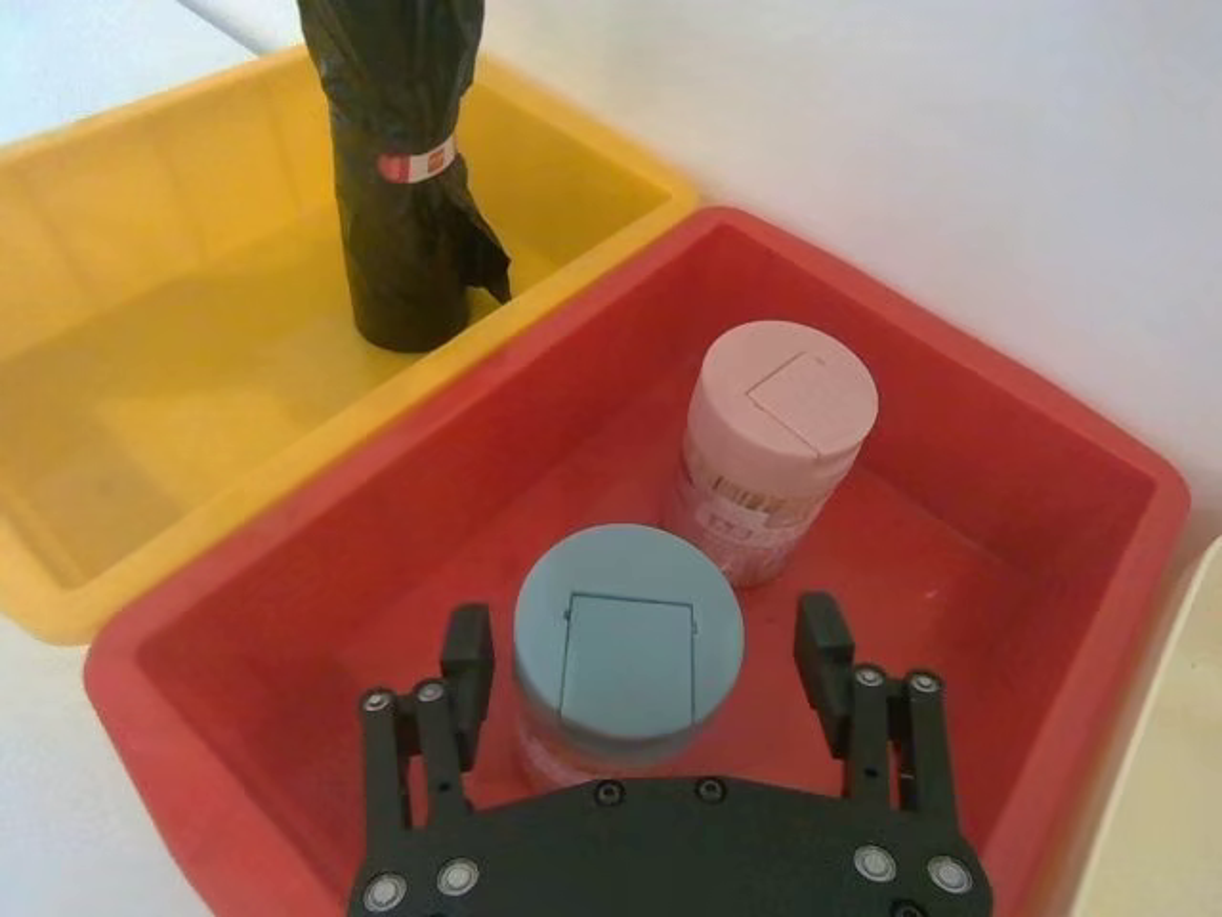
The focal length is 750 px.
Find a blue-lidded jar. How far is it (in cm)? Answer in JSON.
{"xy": [627, 661], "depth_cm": 15.3}
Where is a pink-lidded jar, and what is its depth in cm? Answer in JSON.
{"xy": [776, 438], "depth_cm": 19.6}
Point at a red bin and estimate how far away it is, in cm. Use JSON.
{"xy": [231, 650], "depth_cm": 18.3}
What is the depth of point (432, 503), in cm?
22.1
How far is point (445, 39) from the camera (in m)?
0.20
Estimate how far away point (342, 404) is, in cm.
28.5
